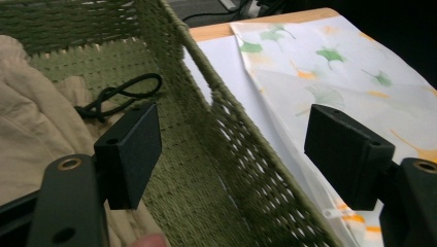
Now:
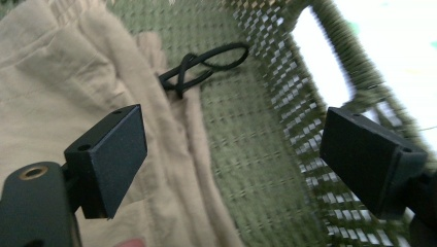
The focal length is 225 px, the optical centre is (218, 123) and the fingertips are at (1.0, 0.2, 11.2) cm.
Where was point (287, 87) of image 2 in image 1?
[189, 101]
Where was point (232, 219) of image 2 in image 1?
[159, 212]
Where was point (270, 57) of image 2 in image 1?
[177, 81]
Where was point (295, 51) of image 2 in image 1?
[185, 73]
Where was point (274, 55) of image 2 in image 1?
[178, 78]
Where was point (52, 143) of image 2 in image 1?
out of view
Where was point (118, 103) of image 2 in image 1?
[41, 130]
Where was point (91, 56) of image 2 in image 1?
[14, 98]
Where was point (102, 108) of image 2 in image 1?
[30, 136]
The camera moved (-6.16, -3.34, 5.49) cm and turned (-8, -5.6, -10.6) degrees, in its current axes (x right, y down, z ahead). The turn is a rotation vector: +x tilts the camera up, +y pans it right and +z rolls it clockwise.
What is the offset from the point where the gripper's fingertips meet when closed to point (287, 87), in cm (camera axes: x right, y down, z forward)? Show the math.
Same point in image 1: (189, 101)
Lens distortion: small
Corrected for the turn = (189, 101) rotated by (8, 5.6, 10.6) degrees = (218, 66)
Disparity in x = 218 - 287 = -69 px
Pixels from centre = 218 - 218 = 0 px
Depth = (focal length * move right - pixels from centre * move ahead) / disparity = (225 * (-6.16) - 0 * 5.49) / (-69) = (-1386 - 0) / (-69) = -1386 / (-69) = 20.1 cm
Right of the camera = (x - centre x) * depth / focal length = (287 - 218) * 20.1 / 225 = 6.2 cm
Down from the camera = (y - centre y) * depth / focal length = (87 - 123) * 20.1 / 225 = -3.2 cm
Offset = (right, down, depth) - fingertips = (6.2, -3.2, 20.1) - (1.0, 0.2, 11.2) = (5.2, -3.4, 8.9) cm
Would the fingertips close on that exact spot? no
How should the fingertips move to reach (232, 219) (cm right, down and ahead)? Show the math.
Same point in image 1: (159, 212)
Lens distortion: small
Corrected for the turn = (159, 212) rotated by (8, 5.6, 10.6) degrees = (172, 166)
Disparity in x = 172 - 232 = -60 px
Pixels from centre = 172 - 218 = -46 px
Depth = (focal length * move right - pixels from centre * move ahead) / disparity = (225 * (-6.16) - (-46) * 5.49) / (-60) = (-1386 - (-252.54)) / (-60) = -1133.46 / (-60) = 18.9 cm
Right of the camera = (x - centre x) * depth / focal length = (232 - 218) * 18.9 / 225 = 1.2 cm
Down from the camera = (y - centre y) * depth / focal length = (219 - 123) * 18.9 / 225 = 8.1 cm
Offset = (right, down, depth) - fingertips = (1.2, 8.1, 18.9) - (1.0, 0.2, 11.2) = (0.2, 7.9, 7.7) cm
Would the fingertips close on that exact spot? no
